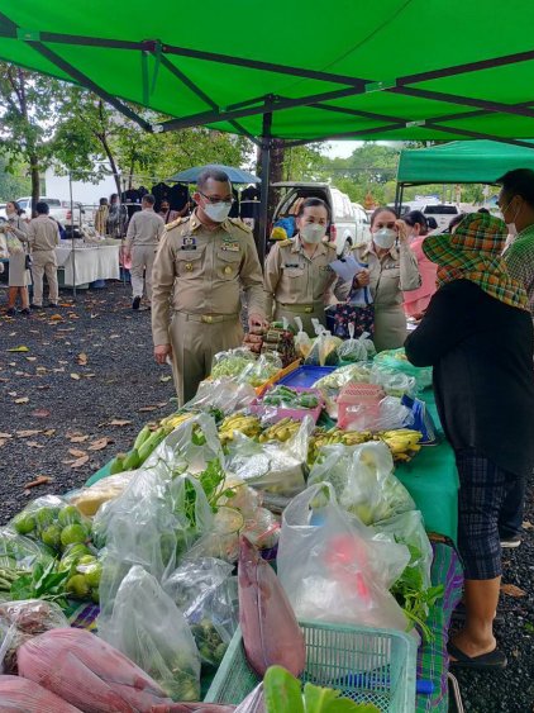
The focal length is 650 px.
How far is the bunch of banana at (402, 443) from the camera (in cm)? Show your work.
Opposite edges: (378, 438), (421, 438)
Physical span ≈ 19.7 cm
Span in pixels = 421 - 378 = 43 px
Depth = focal length · physical span / span in pixels = 650 · 19.7 / 43 = 297.8 cm
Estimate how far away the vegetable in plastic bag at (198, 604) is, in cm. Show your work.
Opposite edges: (174, 570), (221, 661)
Physical span ≈ 27.3 cm
Span in pixels = √((221 - 174)² + (661 - 570)²) = 102 px
Depth = focal length · physical span / span in pixels = 650 · 27.3 / 102 = 174.0 cm
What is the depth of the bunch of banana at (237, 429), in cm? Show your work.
Opposite edges: (218, 431), (260, 421)
Physical span ≈ 21.1 cm
Span in pixels = √((260 - 218)² + (431 - 421)²) = 43 px
Depth = focal length · physical span / span in pixels = 650 · 21.1 / 43 = 319.0 cm
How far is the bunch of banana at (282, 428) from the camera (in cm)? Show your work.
Opposite edges: (262, 442), (300, 420)
Physical span ≈ 20.5 cm
Span in pixels = √((300 - 262)² + (442 - 420)²) = 44 px
Depth = focal length · physical span / span in pixels = 650 · 20.5 / 44 = 302.8 cm
